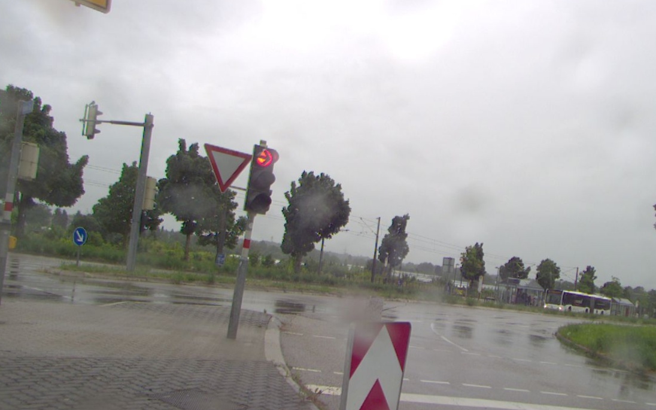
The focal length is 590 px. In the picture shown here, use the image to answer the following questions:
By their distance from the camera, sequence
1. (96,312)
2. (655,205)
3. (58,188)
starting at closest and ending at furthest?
(96,312), (655,205), (58,188)

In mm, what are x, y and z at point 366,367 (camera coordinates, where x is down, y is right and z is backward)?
(2582, 626, -9581)

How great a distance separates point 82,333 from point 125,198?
52440mm

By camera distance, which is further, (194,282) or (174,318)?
(194,282)

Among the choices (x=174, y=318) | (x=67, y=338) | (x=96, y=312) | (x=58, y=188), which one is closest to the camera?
(x=67, y=338)

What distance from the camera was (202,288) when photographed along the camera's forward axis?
71.4ft

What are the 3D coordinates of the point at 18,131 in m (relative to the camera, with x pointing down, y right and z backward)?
(-4.09, -18.66, -39.77)

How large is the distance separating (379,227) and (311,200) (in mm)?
13987

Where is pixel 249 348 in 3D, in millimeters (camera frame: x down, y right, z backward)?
(2299, -1292, -9893)

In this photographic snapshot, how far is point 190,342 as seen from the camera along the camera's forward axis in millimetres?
9444

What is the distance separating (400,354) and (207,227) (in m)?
53.6

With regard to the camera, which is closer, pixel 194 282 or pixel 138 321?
pixel 138 321

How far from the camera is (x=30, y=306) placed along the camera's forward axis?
11.4 meters

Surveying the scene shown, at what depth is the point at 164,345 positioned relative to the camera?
894cm

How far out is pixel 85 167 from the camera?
4231 centimetres

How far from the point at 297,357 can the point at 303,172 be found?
4334cm

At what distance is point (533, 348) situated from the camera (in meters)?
16.6

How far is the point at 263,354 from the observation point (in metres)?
9.34

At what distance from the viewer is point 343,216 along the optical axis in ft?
168

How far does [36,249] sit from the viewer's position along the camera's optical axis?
36.7 metres

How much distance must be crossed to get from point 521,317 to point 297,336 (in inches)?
919

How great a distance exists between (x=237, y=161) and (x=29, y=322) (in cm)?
395

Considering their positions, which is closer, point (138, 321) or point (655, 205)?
point (138, 321)
